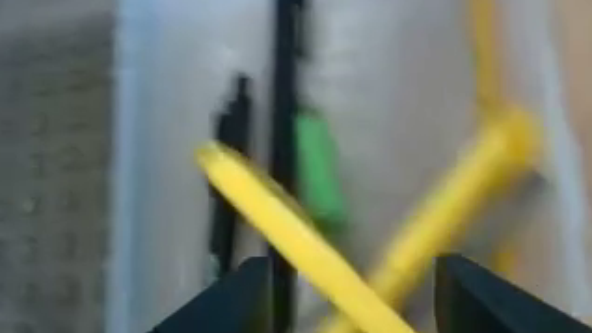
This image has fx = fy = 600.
Q1. From where the camera sits, does the supply box at (317, 119) lie nearer than point (209, 23)?
A1. yes

Q2. How far off is point (23, 0) from whoever took this picture?
A2. approx. 250 mm

Q3. Let me know the depth of point (267, 129).
A3. approx. 208 mm

Q4. From point (376, 116), how far is the supply box at (317, 119)?
A4. approx. 22 mm

Q5. What depth does the camera see point (332, 131) at?
A5. approx. 210 mm

Q6. Checking: how far is point (376, 116) from my camera right now?
A6. approx. 207 mm

Q7. Next, the distance between point (589, 6) and point (462, 317).
A7. approx. 150 mm

Q8. Is point (589, 6) nearer to the point the photo was taken from than point (462, 317)?
A8. no

